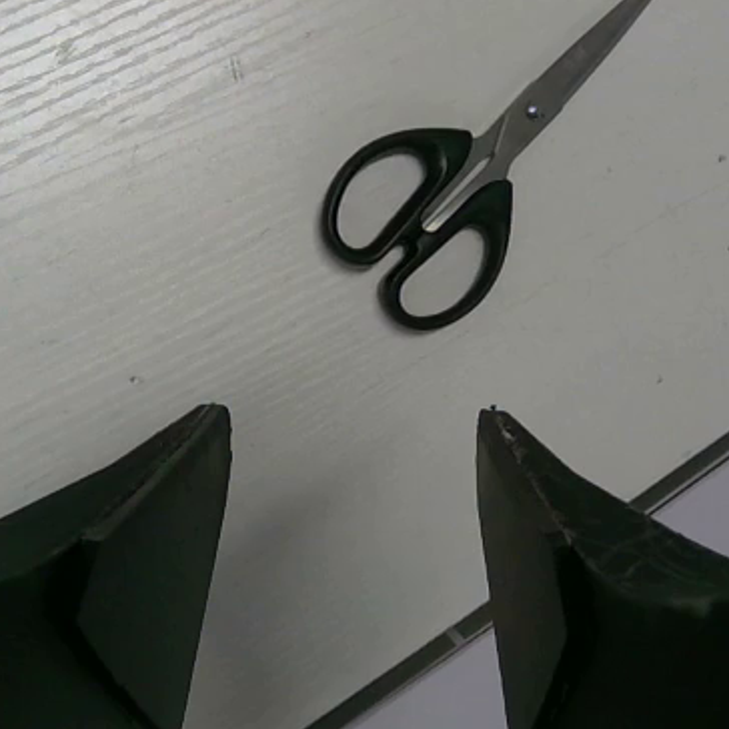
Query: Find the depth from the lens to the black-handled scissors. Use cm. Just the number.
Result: 26.4
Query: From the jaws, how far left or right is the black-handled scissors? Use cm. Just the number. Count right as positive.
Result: 3.4
